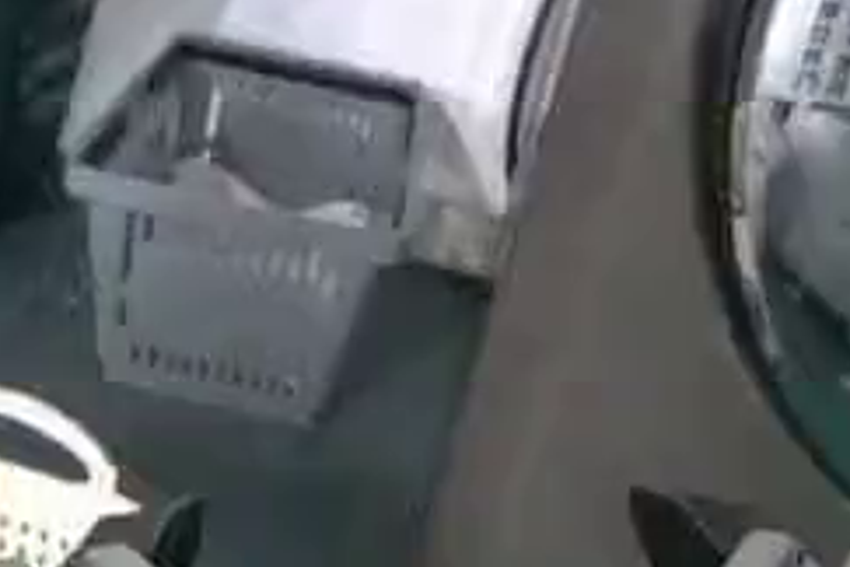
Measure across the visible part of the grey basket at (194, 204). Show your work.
Real size ~ 26.5 cm
Edge pixels: (72, 190), (385, 262)
Size in pixels = sqrt((385 - 72)**2 + (262 - 190)**2) = 321 px
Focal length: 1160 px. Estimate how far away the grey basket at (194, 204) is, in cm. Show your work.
Distance = focal length * real size / size in pixels = 1160 * 26.5 / 321 = 95.8 cm
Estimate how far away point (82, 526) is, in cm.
62.1
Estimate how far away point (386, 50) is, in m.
1.323
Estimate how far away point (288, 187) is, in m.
1.350
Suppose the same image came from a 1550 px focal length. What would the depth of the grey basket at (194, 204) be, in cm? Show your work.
Distance = focal length * real size / size in pixels = 1550 * 26.5 / 321 = 128.0 cm
